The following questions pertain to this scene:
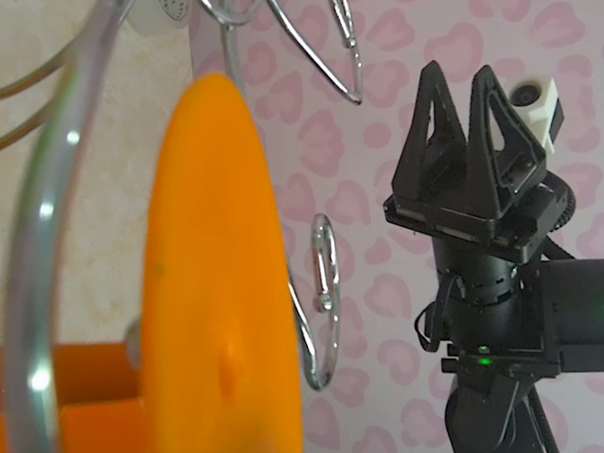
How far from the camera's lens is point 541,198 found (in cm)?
36.1

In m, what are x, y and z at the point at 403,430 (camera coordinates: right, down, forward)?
(0.132, 0.254, 0.786)

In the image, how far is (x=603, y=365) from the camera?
399 millimetres

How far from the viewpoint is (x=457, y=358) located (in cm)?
42.9

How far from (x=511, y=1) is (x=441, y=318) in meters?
0.47

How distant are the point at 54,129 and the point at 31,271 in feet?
0.04

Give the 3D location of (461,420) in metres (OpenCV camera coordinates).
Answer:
(0.108, 0.124, 0.404)

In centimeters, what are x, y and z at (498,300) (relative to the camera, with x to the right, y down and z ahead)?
(13.5, 4.7, 40.6)

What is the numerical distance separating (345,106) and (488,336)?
43.4 cm

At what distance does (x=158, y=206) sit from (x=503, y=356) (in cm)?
40.1

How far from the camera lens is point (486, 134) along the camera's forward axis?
33.3 centimetres

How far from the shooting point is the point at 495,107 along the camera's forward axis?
34.2cm

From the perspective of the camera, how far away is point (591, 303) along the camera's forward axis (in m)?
0.39

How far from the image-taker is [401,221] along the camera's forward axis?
1.293 feet

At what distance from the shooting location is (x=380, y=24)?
0.76m

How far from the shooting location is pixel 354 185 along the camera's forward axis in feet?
2.57

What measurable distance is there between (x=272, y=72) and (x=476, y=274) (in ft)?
1.66

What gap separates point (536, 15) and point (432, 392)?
0.47 m
